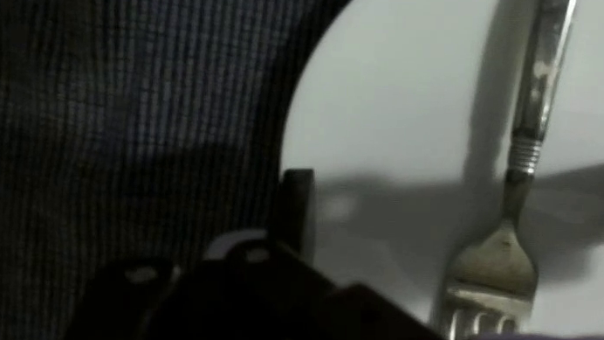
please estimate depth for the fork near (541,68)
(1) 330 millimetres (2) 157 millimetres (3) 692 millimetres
2
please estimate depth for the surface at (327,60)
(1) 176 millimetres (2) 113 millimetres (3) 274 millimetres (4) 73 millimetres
1
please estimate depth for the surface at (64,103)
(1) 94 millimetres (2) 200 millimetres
2
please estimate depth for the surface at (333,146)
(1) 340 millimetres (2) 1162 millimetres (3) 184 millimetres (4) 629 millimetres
3
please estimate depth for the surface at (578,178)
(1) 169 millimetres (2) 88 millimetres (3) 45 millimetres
1
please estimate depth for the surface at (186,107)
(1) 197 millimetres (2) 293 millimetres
1
